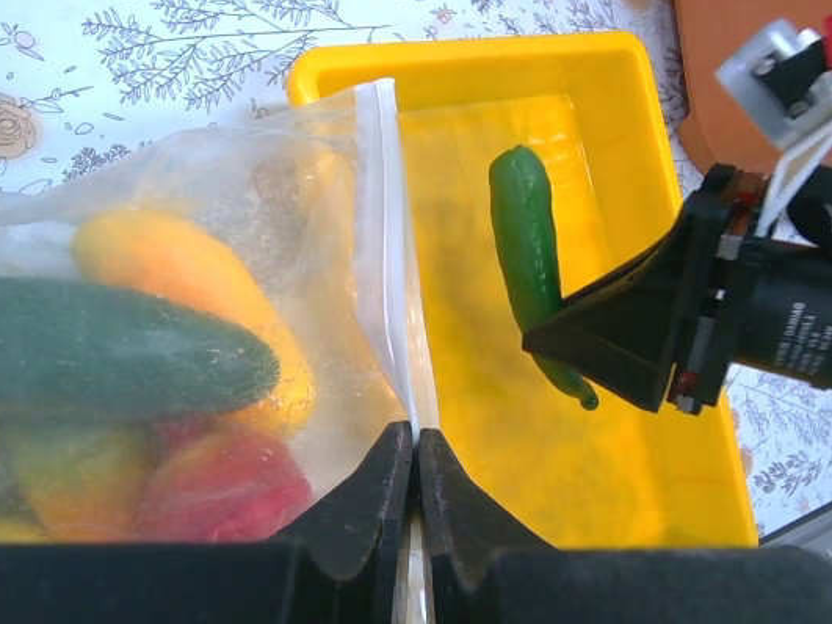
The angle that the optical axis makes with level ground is 60°.
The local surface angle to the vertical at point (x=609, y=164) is 6°.
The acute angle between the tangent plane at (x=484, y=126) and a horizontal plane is 1°.
